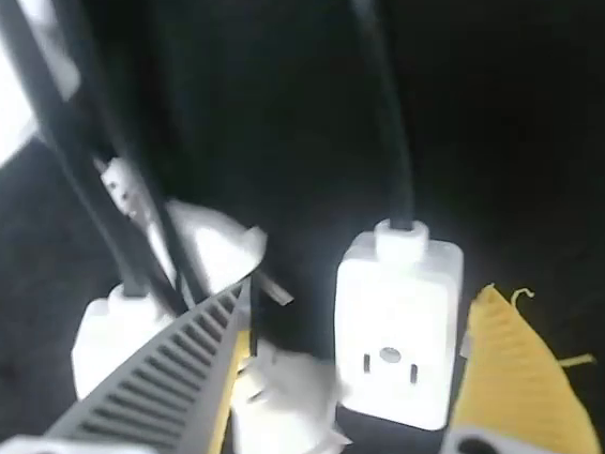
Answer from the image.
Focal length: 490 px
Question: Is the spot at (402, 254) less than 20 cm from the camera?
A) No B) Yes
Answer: B

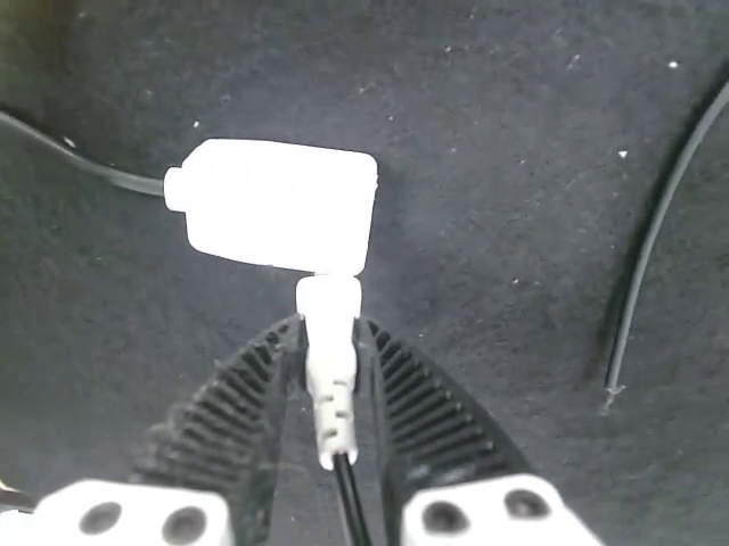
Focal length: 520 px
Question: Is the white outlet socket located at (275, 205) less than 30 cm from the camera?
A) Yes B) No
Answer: A

